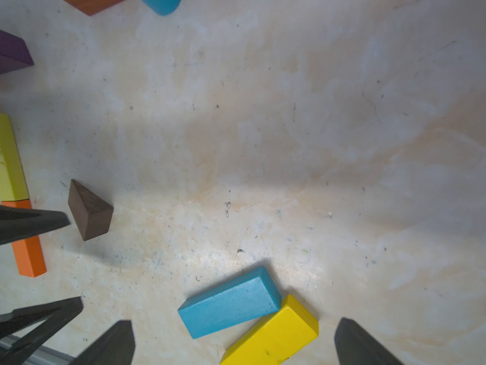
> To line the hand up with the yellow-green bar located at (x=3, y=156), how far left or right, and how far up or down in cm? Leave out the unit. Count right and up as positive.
[-25.7, 2.7]
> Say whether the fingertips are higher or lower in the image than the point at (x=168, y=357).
higher
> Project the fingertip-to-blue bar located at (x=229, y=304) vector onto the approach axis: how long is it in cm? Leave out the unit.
5.6
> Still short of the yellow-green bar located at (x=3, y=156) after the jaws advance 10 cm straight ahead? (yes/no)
yes
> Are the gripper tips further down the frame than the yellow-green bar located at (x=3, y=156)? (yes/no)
yes
